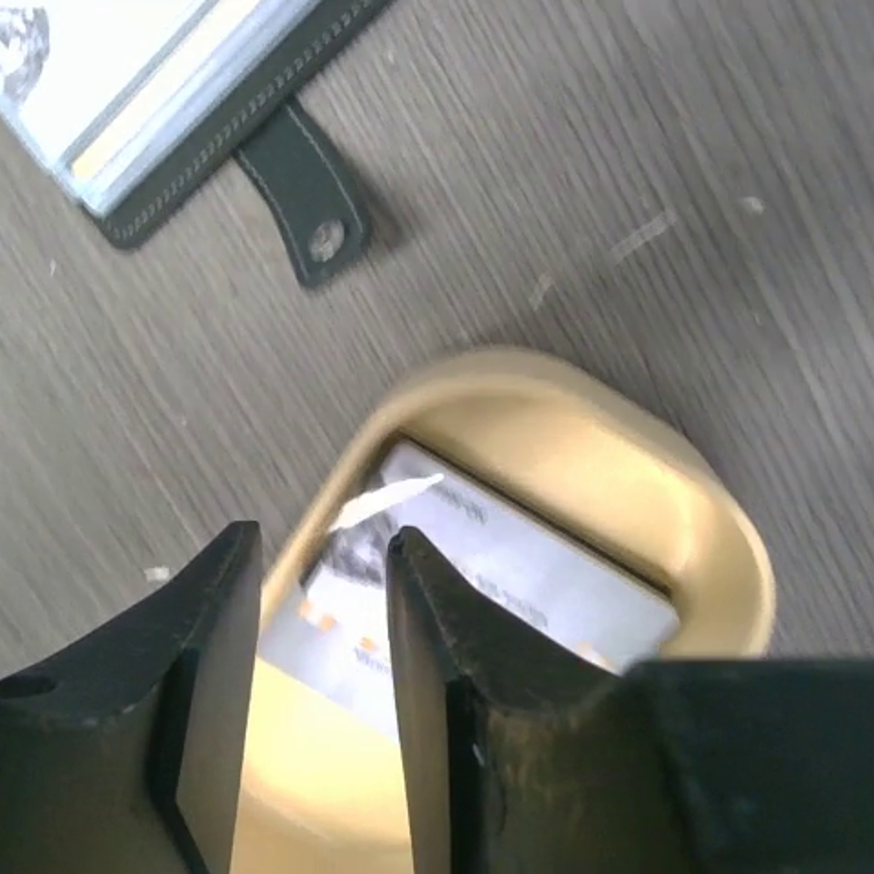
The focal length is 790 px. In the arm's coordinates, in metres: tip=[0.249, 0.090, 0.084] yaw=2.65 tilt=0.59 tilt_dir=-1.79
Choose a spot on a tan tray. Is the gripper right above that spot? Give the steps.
Tan tray: at (496, 408)
Going straight down, the gripper lands at: (364, 445)
Offset right in the picture ≈ 0.033 m
Offset up in the picture ≈ 0.010 m
Picture right, in the arm's axes = (cos(yaw), sin(yaw)) = (cos(2.65), sin(2.65)) = (-0.882, 0.472)
Picture up, in the arm's axes = (-sin(yaw), cos(yaw)) = (-0.472, -0.882)
Move = offset right * picture right + offset up * picture up = 0.033 * (-0.882, 0.472) + 0.010 * (-0.472, -0.882) = (-0.034, 0.007) m
Goal = tip + move = (0.249, 0.090) + (-0.034, 0.007) = (0.215, 0.097) m
Length of the move = sqrt((-0.034)^2 + 0.007^2) = 0.035 m
Lined up (within 0.02 m)? 0.035 >= 0.02, so no
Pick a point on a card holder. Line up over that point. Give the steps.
Card holder: at (110, 82)
Going straight down, the gripper lands at: (364, 445)
Offset right in the picture ≈ -0.063 m
Offset up in the picture ≈ 0.089 m
Picture right, in the arm's axes = (cos(yaw), sin(yaw)) = (cos(2.65), sin(2.65)) = (-0.882, 0.472)
Picture up, in the arm's axes = (-sin(yaw), cos(yaw)) = (-0.472, -0.882)
Move = offset right * picture right + offset up * picture up = -0.063 * (-0.882, 0.472) + 0.089 * (-0.472, -0.882) = (0.014, -0.108) m
Goal = tip + move = (0.249, 0.090) + (0.014, -0.108) = (0.263, -0.018) m
Length of the move = sqrt(0.014^2 + (-0.108)^2) = 0.109 m
Lined up before the move (within 0.02 m)? 0.109 >= 0.02, so no
